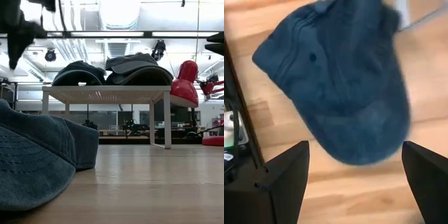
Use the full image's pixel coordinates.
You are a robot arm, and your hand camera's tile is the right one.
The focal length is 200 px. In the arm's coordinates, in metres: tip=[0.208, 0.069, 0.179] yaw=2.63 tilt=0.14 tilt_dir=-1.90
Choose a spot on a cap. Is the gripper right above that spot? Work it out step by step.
Cap: at (343, 93)
Going straight down, the gripper lands at: (350, 108)
Error right in the picture: about -0.009 m
Error up in the picture: about 0.017 m
Picture right, in the arm's axes = (cos(yaw), sin(yaw)) = (cos(2.63), sin(2.63)) = (-0.872, 0.490)
Picture up, in the arm's axes = (-sin(yaw), cos(yaw)) = (-0.490, -0.872)
Move = error right * picture right + error up * picture up = -0.009 * (-0.872, 0.490) + 0.017 * (-0.490, -0.872) = (0.000, -0.019) m
Target = tip + move = (0.208, 0.069) + (0.000, -0.019) = (0.208, 0.050) m
Distance to move = sqrt(0.000^2 + (-0.019)^2) = 0.019 m
Lined up (within 0.02 m)? 0.019 < 0.02, so yes
